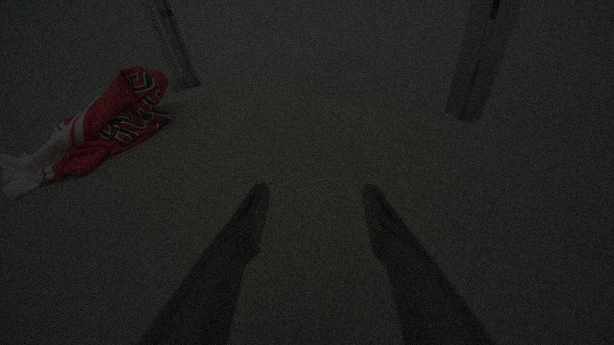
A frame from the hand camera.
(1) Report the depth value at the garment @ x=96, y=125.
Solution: Depth: 26.9cm.
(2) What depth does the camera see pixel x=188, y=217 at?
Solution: The camera is 18.8cm from pixel x=188, y=217.
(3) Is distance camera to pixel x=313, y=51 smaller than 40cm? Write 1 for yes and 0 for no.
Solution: 0
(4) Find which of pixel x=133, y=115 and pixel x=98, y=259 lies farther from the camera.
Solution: I'd go with pixel x=133, y=115.
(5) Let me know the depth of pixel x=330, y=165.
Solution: Around 21.7cm.
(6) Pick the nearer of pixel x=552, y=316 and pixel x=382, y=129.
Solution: It looks like pixel x=552, y=316 is nearer.
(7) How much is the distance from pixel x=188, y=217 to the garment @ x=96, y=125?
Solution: Approximately 19.4cm.
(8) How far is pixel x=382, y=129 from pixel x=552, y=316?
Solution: Roughly 20.0cm.
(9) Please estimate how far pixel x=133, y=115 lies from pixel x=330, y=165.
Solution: ~26.1cm
